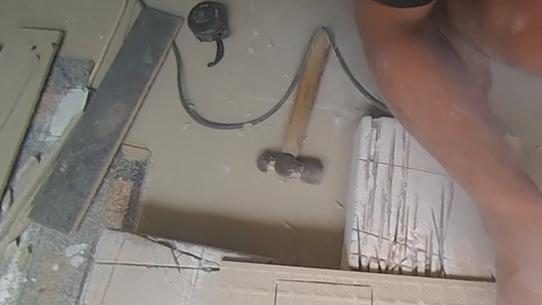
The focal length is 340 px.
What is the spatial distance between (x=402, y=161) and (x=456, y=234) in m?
0.108

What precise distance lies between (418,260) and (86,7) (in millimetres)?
657

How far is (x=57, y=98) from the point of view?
548 millimetres

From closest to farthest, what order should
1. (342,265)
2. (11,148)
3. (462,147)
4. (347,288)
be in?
(462,147), (347,288), (342,265), (11,148)

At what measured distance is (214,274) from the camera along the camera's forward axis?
407 mm

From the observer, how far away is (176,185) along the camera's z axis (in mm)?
513

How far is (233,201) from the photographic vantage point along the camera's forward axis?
506 millimetres

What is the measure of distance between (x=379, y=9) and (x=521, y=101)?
35.7 centimetres

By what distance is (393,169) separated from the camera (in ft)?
1.427

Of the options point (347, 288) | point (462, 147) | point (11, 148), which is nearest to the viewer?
point (462, 147)

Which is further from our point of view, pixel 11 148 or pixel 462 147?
pixel 11 148

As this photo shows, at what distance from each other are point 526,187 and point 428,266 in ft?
0.596

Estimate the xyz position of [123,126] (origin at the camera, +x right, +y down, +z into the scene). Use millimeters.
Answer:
(-229, -40, 521)

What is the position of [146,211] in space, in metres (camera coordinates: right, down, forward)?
(-0.186, 0.089, 0.502)

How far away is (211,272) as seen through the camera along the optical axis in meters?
0.409

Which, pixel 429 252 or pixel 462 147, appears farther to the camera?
pixel 429 252

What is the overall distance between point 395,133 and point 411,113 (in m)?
0.134

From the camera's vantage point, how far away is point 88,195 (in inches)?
19.17

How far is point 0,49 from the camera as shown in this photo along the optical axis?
1.792ft

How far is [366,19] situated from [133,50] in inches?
15.13

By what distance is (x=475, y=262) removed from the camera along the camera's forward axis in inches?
15.58

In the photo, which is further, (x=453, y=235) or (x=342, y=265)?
(x=342, y=265)

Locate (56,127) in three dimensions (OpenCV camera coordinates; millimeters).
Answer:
(-343, -40, 536)
